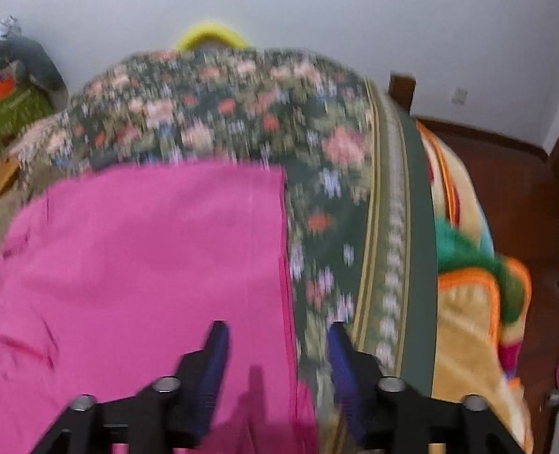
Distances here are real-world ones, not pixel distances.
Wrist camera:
Q: Can you estimate how far the spot at pixel (315, 332) is from the spot at pixel (143, 102)?
A: 48.1 cm.
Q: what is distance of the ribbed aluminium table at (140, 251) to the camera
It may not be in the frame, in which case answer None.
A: None
Q: For this image, determine the depth of the colourful blanket at (472, 306). It may not be in the frame, in which case answer None.
A: 19.8 cm.
